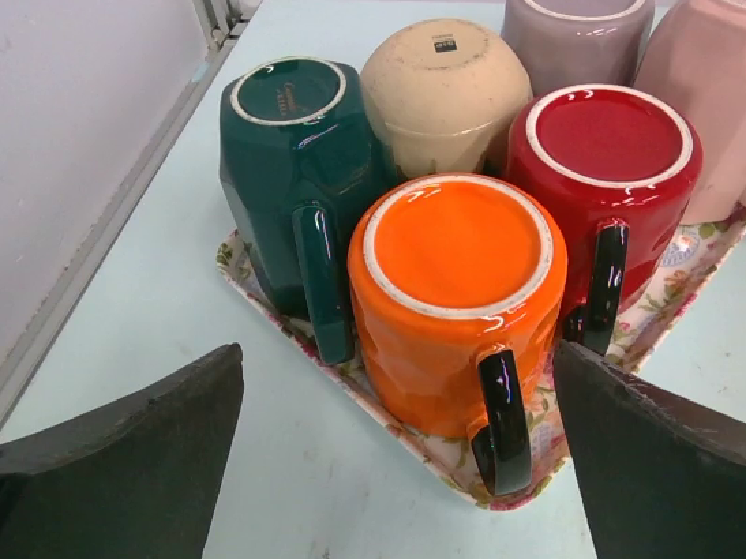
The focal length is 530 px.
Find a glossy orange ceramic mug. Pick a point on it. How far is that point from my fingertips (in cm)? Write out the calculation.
Where the fingertips would meet: pixel (398, 359), depth ≈ 14.9 cm
Glossy orange ceramic mug: pixel (460, 258), depth ≈ 19.6 cm
Forward = object depth - fingertip depth = 19.6 - 14.9 = 4.7 cm
Right of the fingertips ≈ 2.2 cm
Down from the fingertips ≈ -3.2 cm
Straight-line distance = √(forward² + right² + down²) = √(4.7² + 2.2² + (-3.2)²) = 6.1 cm
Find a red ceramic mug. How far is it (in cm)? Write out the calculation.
Pixel: (606, 154)
Edges: (507, 166), (666, 245)
Apparent span = √((666 - 507)² + (245 - 166)²) = 178 px
True span ≈ 7.9 cm
Depth = focal length · true span / apparent span = 530 · 7.9 / 178 = 23.5 cm
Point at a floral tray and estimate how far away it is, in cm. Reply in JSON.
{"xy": [698, 247], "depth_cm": 30.2}
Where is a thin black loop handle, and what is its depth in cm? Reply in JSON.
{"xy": [502, 449], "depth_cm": 18.4}
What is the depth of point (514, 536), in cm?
22.0
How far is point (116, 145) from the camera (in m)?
0.40
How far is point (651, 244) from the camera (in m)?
0.23
